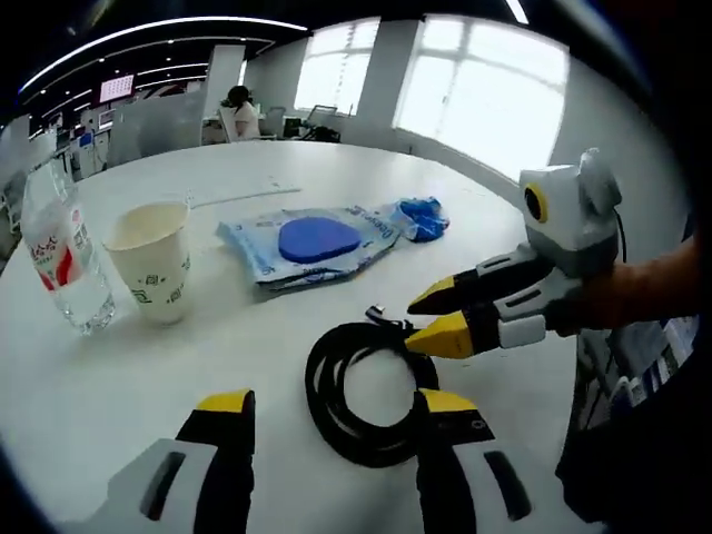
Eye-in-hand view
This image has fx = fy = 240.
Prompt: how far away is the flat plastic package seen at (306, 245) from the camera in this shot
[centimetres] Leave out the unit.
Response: 26.1

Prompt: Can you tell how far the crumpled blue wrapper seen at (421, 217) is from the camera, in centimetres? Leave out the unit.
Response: 40.6

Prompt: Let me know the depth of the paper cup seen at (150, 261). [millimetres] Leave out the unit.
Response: 122

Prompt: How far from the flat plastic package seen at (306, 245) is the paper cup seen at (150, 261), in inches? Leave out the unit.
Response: 6.6

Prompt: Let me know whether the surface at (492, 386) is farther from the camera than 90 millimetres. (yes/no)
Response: Yes.

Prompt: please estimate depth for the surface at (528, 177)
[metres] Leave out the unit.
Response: 0.114

